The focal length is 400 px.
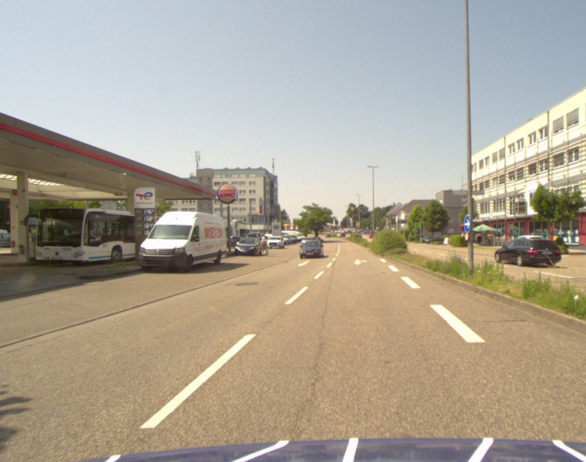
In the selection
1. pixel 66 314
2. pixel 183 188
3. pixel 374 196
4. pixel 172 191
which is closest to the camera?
pixel 66 314

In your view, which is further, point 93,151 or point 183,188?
point 183,188

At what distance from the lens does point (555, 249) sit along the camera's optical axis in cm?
1712

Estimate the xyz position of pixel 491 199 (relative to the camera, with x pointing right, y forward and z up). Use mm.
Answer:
(28420, 52656, 4443)

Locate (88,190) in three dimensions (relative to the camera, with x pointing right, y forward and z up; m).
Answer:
(-15.47, 34.22, 3.13)

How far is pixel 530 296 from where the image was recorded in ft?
24.3

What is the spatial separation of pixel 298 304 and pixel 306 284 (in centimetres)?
430

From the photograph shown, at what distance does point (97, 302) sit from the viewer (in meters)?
11.3

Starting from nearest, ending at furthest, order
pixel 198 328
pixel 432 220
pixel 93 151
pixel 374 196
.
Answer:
pixel 198 328
pixel 93 151
pixel 374 196
pixel 432 220

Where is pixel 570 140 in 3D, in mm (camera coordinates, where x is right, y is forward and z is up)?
(24840, 32139, 8056)

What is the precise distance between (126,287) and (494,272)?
11903mm

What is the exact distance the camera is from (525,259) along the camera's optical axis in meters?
18.2

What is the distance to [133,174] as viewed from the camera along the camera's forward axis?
2404 cm

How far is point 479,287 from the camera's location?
986cm

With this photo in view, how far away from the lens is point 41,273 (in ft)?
63.3

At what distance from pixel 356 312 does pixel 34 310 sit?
24.9ft

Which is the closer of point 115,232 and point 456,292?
point 456,292

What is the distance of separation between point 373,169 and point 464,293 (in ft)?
132

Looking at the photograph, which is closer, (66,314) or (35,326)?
(35,326)

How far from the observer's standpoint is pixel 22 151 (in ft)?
58.7

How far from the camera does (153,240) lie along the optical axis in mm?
18549

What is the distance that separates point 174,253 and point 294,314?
1021cm

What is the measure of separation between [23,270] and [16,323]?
46.4ft
